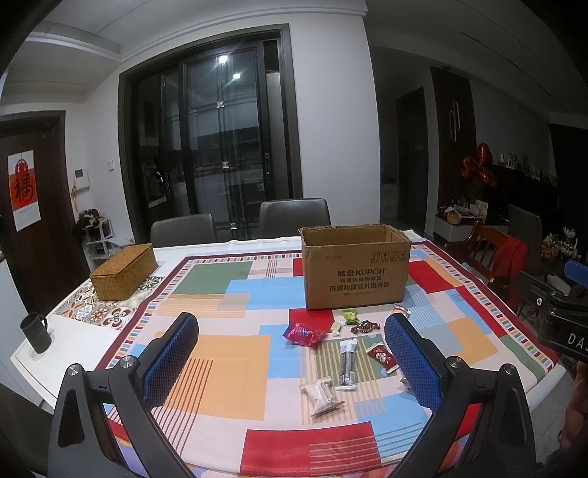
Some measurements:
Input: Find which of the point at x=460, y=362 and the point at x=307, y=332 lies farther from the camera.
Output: The point at x=307, y=332.
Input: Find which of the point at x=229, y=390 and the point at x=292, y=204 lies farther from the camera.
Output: The point at x=292, y=204.
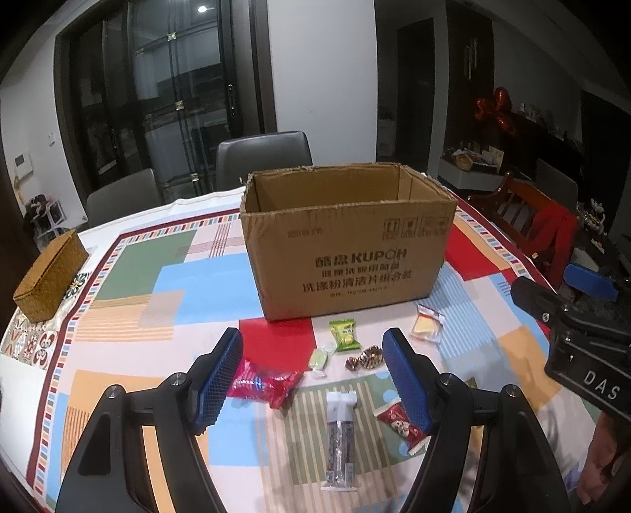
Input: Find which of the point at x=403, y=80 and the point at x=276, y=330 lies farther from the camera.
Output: The point at x=403, y=80.
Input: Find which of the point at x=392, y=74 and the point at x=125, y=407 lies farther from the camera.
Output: The point at x=392, y=74.
